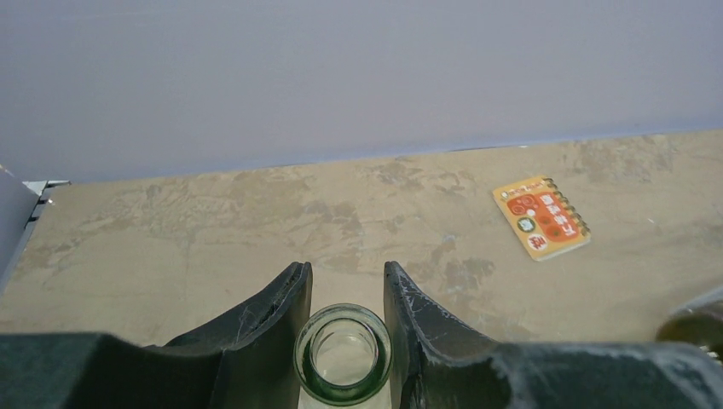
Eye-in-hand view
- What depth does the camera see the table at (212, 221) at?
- 19.3 in
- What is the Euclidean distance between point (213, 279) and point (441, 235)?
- 11.3 in
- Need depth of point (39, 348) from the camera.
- 1.3 in
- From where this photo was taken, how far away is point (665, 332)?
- 13.4 in
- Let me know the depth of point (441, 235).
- 18.3 in
